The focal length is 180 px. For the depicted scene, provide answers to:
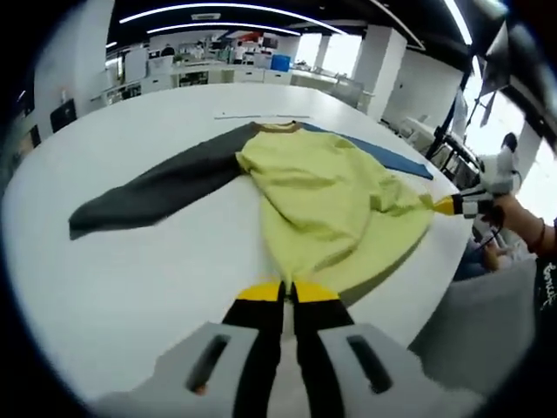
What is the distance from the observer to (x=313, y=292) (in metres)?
0.097

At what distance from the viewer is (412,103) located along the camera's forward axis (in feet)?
10.210

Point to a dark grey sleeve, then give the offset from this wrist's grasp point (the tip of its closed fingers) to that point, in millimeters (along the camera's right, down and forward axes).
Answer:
[157,187], offset (-180, -76, 90)

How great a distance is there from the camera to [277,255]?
0.173 m

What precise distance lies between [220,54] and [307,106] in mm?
5161

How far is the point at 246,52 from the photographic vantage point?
3.711 m

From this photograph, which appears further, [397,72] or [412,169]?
[397,72]

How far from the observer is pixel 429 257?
0.219 metres

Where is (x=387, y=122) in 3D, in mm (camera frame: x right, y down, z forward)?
(2651, -2167, 3887)

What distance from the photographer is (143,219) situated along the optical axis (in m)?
0.180

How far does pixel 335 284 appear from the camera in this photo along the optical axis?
0.154 m

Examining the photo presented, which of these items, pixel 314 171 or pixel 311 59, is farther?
pixel 311 59

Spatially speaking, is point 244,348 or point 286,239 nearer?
point 244,348

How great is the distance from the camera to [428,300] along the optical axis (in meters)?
0.166

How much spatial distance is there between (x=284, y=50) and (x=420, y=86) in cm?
409.0

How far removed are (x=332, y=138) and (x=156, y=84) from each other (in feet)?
7.466

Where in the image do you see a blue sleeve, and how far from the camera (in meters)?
[384, 152], 0.451 meters

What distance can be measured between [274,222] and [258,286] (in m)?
0.111

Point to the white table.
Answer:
[130,279]

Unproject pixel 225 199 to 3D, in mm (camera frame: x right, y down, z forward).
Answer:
(-78, -8, 231)
